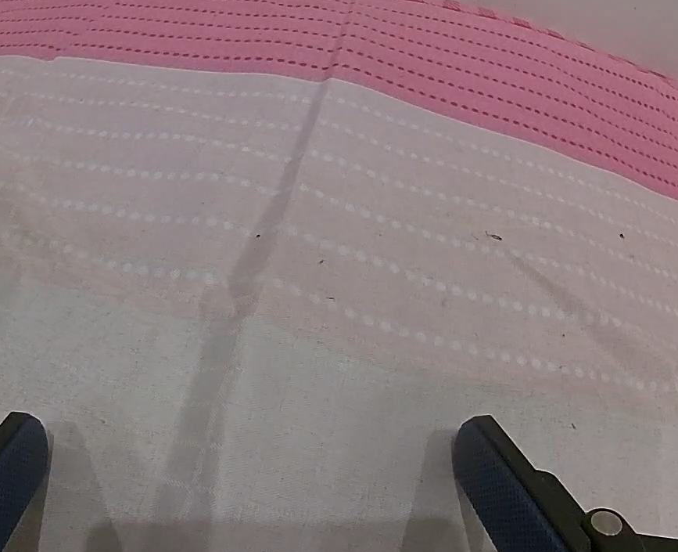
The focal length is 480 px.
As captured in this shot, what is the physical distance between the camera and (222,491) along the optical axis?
101mm

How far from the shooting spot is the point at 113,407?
0.354 ft

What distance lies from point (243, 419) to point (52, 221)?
94 mm

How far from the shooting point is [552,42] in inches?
11.13

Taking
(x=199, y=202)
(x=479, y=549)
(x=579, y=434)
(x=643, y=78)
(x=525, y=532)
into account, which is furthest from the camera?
(x=643, y=78)

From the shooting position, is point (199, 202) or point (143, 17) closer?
point (199, 202)

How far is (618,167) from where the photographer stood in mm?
211

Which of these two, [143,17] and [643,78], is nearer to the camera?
[143,17]

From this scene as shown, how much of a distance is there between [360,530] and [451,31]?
26.9cm

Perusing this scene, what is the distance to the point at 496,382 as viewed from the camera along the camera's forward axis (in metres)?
0.13

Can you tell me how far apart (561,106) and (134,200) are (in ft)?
0.72

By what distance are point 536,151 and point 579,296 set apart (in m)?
0.08

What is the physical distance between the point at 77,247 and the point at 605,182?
8.70 inches

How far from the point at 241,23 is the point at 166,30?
41mm

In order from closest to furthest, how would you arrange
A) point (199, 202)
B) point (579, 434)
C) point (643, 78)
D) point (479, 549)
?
point (479, 549), point (579, 434), point (199, 202), point (643, 78)

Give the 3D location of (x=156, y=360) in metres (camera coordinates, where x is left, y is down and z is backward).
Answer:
(0.047, 0.022, -0.118)

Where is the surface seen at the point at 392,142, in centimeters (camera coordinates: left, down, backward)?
(-2.2, -5.2, -18.6)

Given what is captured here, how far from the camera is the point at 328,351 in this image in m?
0.13

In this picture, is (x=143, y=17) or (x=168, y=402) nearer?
(x=168, y=402)

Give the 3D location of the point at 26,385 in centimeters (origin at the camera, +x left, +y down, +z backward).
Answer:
(8.1, 3.0, -10.6)

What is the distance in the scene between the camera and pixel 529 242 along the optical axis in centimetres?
16.6

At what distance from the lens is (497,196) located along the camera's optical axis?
6.98 inches

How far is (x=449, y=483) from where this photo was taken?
11.1 centimetres
